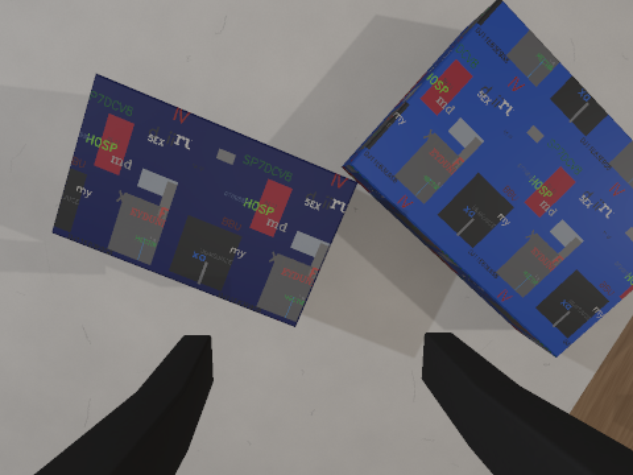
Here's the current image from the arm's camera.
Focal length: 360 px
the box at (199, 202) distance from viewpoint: 14 cm
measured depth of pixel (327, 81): 19 cm
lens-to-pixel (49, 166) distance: 19 cm
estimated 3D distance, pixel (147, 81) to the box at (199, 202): 9 cm
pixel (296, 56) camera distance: 19 cm
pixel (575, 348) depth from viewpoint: 22 cm
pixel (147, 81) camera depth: 19 cm
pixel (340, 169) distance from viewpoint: 20 cm
